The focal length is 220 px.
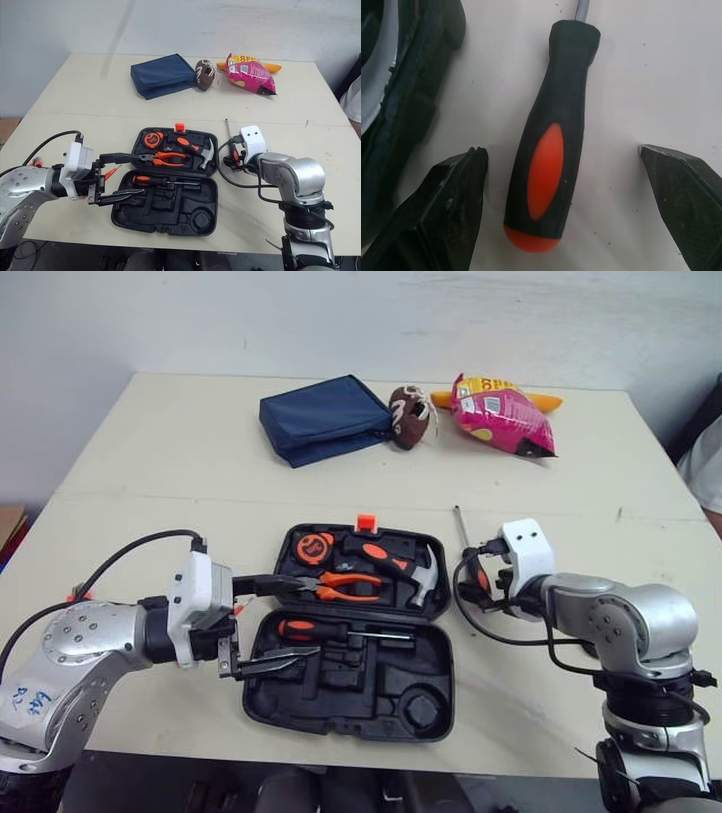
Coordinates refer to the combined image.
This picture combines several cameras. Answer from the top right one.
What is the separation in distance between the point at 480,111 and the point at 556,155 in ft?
0.142

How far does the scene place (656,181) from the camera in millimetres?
85

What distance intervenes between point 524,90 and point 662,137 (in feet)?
0.221

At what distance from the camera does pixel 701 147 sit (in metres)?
0.100

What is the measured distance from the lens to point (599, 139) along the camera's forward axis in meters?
0.101

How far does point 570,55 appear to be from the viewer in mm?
91

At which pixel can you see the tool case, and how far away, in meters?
(412, 85), 0.075 meters

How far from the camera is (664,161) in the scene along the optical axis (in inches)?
3.14

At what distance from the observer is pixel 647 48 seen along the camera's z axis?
0.109 meters

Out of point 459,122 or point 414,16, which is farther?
point 459,122

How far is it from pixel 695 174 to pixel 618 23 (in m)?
0.082

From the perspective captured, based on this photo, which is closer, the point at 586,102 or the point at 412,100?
the point at 412,100

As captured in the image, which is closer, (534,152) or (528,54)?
(534,152)

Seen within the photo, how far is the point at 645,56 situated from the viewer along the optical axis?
0.108 m

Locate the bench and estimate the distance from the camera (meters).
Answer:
(643, 68), 0.107 meters

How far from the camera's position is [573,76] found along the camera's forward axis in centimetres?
8.9

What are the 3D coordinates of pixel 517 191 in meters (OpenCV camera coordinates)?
(-0.009, 0.021, 0.083)

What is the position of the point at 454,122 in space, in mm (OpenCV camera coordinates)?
(-40, -6, 100)
